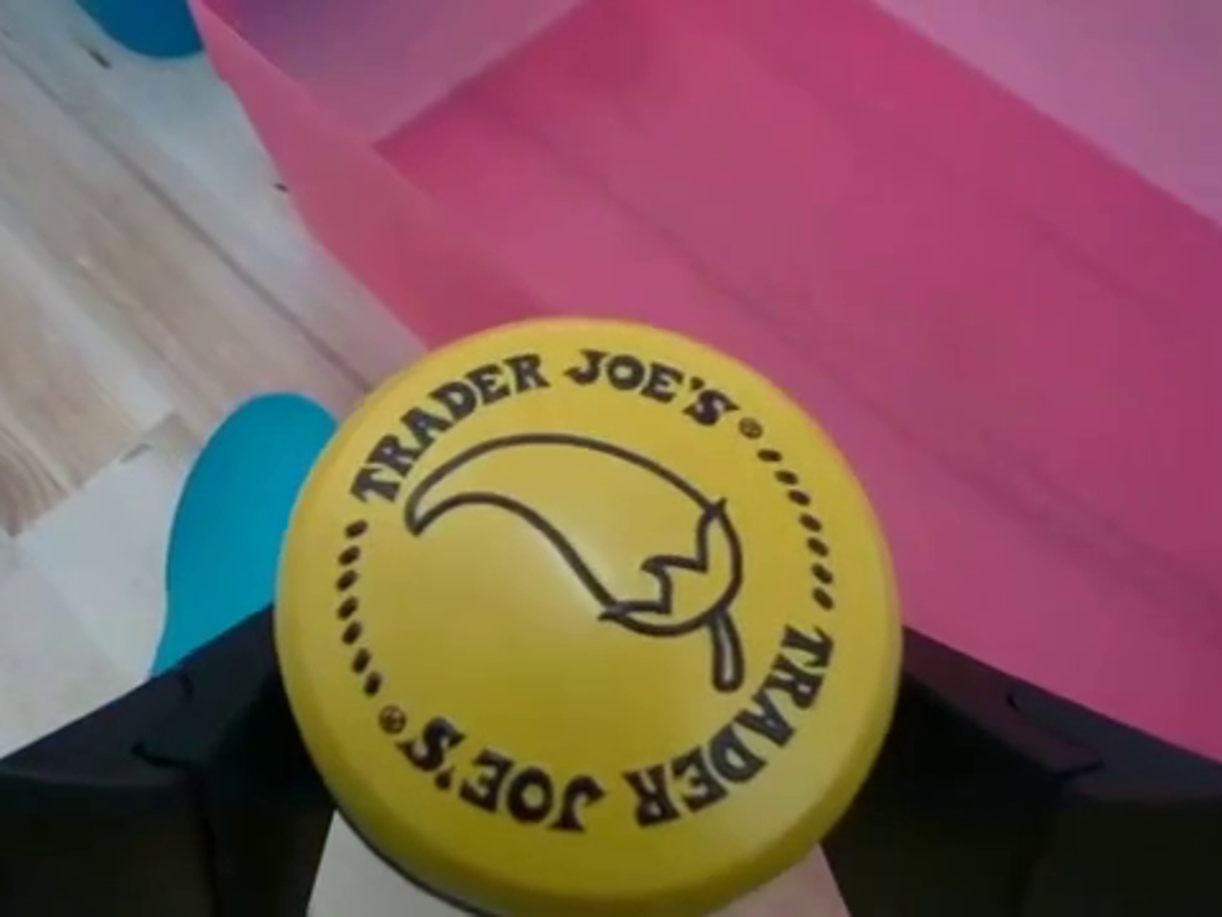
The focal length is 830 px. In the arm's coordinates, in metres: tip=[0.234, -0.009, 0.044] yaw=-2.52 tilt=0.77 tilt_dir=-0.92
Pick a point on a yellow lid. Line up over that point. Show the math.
Yellow lid: at (589, 599)
Where the gripper would land: (569, 604)
Gap right in the picture ≈ -0.001 m
Gap up in the picture ≈ -0.010 m
Picture right, in the arm's axes = (cos(yaw), sin(yaw)) = (cos(-2.52), sin(-2.52)) = (-0.813, -0.582)
Picture up, in the arm's axes = (-sin(yaw), cos(yaw)) = (0.582, -0.813)
Move = gap right · picture right + gap up · picture up = -0.001 · (-0.813, -0.582) + (-0.010) · (0.582, -0.813) = (-0.005, 0.009) m
Target = tip + move = (0.234, -0.009) + (-0.005, 0.009) = (0.229, 0.000) m
Distance to move = √((-0.005)² + 0.009²) = 0.010 m
Lined up already (within 0.02 m)? 0.010 < 0.02, so yes
